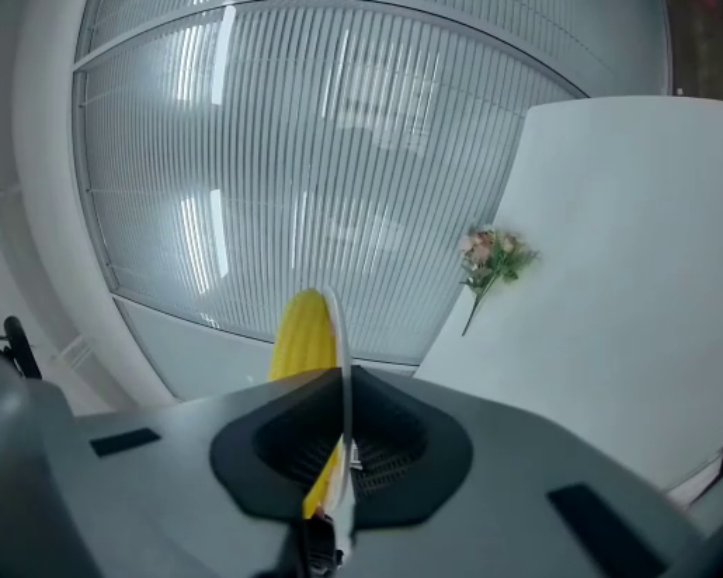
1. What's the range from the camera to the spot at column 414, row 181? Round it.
~47 centimeters.
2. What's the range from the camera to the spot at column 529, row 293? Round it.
~37 centimeters.
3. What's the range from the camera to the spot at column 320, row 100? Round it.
~36 centimeters.
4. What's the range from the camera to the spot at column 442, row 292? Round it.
~65 centimeters.
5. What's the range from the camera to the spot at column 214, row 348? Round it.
~85 centimeters.
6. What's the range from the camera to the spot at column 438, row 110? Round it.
~37 centimeters.
